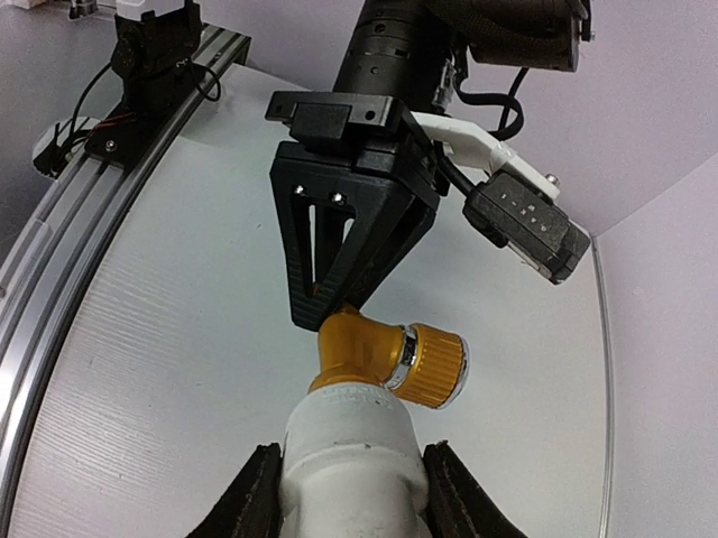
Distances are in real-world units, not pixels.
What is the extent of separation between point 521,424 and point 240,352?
342 mm

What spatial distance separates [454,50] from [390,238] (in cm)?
10.3

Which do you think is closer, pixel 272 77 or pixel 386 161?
pixel 386 161

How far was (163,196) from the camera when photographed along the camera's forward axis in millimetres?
384

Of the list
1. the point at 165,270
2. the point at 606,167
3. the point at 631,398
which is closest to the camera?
the point at 165,270

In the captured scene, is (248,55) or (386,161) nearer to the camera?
(386,161)

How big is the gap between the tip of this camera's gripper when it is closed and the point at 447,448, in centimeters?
2.3

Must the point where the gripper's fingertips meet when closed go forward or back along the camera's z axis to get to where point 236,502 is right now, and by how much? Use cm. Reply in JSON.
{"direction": "back", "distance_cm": 2.7}

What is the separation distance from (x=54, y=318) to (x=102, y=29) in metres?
0.472

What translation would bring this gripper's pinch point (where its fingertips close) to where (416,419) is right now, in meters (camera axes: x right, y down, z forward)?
(0.066, 0.105, 0.285)

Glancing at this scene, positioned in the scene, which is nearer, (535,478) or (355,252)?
(355,252)

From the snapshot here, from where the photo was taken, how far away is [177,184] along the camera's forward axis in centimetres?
39.7

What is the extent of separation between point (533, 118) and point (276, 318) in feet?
1.546

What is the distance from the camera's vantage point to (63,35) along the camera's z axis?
412mm

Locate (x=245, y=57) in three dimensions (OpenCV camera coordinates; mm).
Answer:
(-164, -329, 523)

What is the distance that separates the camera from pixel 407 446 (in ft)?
0.287

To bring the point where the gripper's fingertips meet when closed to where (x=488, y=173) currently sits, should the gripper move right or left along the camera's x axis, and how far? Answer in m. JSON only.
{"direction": "right", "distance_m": 0.058}

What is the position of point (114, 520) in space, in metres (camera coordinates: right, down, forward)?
(-0.202, 0.215, 0.239)

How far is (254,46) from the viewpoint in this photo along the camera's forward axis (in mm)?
512

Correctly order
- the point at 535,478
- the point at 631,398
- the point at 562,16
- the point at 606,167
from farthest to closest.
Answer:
the point at 606,167
the point at 631,398
the point at 535,478
the point at 562,16

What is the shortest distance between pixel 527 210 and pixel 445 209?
0.395m

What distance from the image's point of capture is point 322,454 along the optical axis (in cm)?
8.1

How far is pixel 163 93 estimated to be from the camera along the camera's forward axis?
37.6 centimetres

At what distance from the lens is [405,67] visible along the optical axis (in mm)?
168

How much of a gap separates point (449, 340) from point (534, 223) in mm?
68

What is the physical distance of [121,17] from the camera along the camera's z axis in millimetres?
272

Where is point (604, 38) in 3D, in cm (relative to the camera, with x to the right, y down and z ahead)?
(33.6, -30.7, 37.2)
